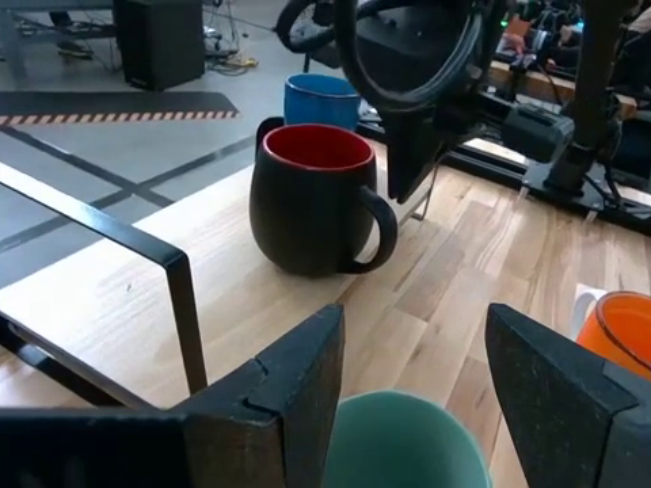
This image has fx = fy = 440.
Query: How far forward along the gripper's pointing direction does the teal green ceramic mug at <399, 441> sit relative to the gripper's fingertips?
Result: 91 millimeters
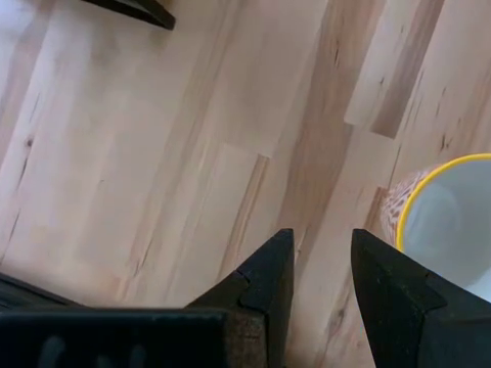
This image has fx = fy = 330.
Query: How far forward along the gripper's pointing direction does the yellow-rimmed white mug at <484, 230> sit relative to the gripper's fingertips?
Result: 137 millimeters
